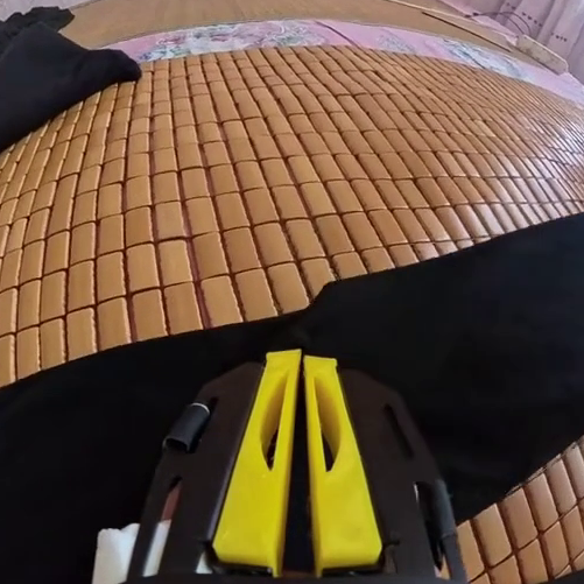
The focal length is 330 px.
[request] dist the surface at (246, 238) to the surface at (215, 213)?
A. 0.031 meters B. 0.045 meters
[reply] B. 0.045 meters
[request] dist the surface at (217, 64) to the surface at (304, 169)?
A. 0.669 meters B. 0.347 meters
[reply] B. 0.347 meters
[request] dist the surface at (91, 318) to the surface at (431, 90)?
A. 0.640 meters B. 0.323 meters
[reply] A. 0.640 meters
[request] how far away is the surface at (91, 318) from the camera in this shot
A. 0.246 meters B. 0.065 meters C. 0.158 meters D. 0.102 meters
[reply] A. 0.246 meters
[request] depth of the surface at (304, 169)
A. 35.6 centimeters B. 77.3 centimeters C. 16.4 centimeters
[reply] A. 35.6 centimeters
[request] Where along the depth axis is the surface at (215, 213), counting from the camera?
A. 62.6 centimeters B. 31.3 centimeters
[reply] B. 31.3 centimeters
